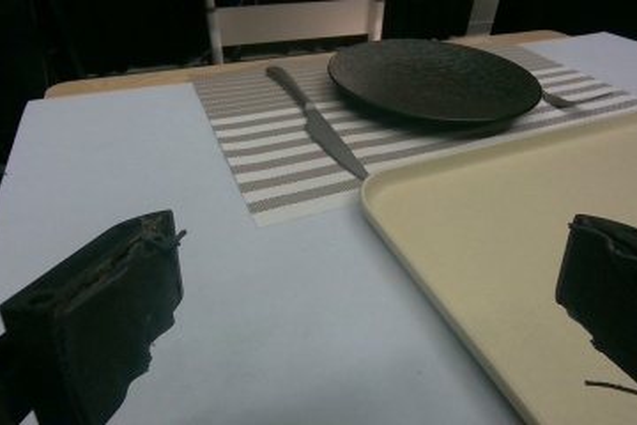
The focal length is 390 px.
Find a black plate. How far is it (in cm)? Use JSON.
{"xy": [436, 78], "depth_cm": 41.1}
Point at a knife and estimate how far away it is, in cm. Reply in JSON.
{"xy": [315, 124], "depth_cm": 33.4}
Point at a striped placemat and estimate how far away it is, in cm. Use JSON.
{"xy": [276, 160], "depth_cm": 29.4}
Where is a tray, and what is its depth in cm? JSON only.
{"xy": [524, 231], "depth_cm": 24.0}
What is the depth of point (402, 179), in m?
0.270
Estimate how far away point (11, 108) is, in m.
1.108
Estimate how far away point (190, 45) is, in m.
1.966
